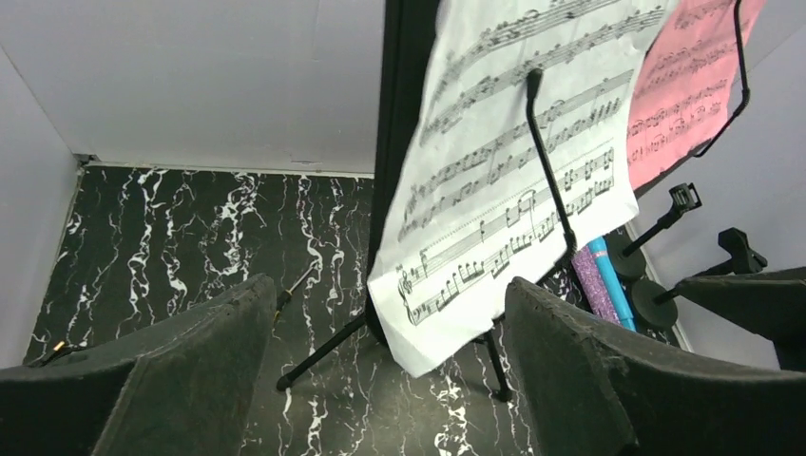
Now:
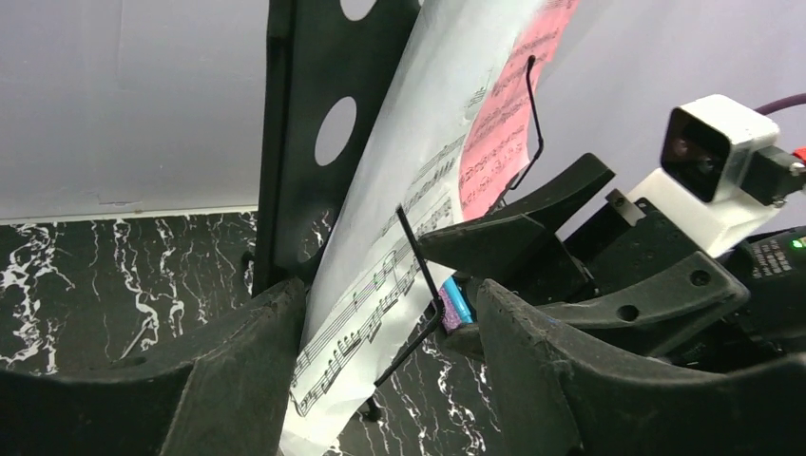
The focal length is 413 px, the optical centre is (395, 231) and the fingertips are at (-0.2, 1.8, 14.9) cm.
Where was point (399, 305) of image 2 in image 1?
[532, 250]
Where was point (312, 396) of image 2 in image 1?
[425, 309]
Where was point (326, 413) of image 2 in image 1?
[438, 331]
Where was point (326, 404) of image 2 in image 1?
[439, 322]
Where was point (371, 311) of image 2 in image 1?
[499, 246]
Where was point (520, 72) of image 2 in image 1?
[724, 3]
